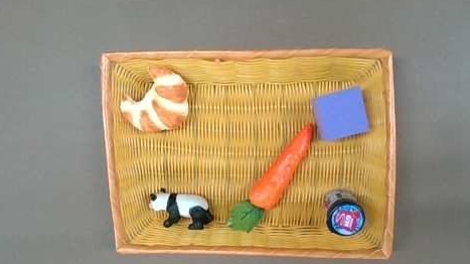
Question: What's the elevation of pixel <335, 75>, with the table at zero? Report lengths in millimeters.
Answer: 20 mm

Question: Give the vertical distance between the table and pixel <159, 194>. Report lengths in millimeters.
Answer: 20 mm

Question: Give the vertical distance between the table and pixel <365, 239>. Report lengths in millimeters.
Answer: 42 mm

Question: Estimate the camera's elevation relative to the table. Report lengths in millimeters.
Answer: 594 mm

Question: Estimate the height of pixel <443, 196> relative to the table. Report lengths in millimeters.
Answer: 0 mm

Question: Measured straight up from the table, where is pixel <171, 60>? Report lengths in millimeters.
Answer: 52 mm

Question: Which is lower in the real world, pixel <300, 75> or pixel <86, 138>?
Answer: Pixel <86, 138>

